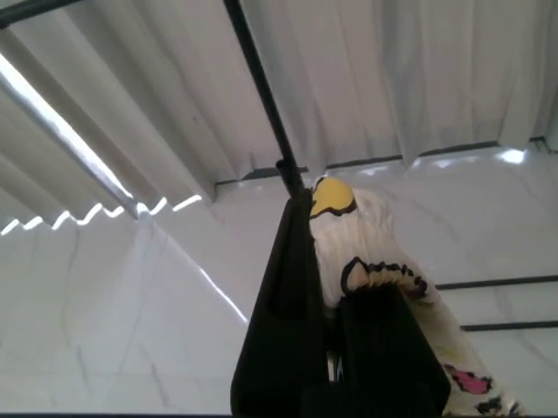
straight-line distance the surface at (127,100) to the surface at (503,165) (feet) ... 5
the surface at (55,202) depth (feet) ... 6
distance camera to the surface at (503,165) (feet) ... 5
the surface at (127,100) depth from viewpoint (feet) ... 5
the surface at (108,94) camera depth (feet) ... 5
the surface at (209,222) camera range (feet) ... 6
